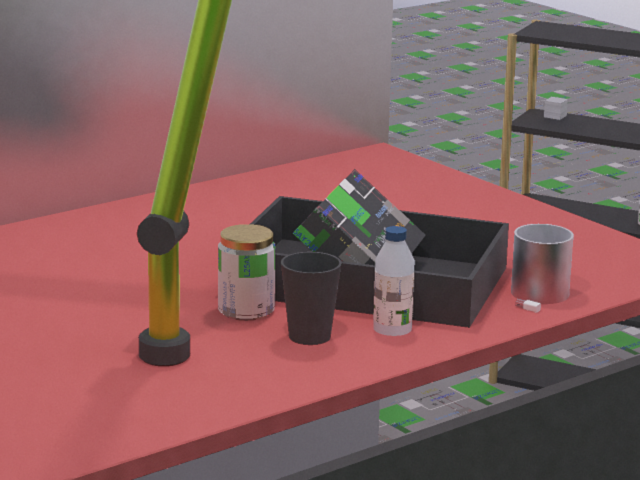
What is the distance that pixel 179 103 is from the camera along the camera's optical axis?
7.755 feet

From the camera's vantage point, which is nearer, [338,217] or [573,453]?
[573,453]

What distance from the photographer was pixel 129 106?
309.9cm

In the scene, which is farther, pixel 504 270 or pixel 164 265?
pixel 504 270

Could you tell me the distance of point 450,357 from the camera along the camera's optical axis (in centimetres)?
253.3

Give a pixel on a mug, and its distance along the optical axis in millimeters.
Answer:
[542, 263], 2703 millimeters

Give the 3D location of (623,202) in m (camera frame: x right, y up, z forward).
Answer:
(0.997, 0.123, 5.951)

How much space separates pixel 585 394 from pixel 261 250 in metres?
0.616

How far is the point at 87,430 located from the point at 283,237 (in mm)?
746

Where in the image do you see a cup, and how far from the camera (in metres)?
(310, 295), 2.527 metres

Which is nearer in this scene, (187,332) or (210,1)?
(210,1)

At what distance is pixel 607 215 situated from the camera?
4427 millimetres

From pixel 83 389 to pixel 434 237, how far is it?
713 millimetres

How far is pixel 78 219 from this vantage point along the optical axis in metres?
3.042

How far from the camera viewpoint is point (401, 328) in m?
2.599

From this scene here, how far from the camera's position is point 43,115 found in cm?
299.7

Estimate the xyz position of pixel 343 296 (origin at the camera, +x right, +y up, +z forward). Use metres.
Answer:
(0.035, -0.084, 2.678)

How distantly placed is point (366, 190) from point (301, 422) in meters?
0.555

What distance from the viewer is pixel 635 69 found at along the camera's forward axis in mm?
7581
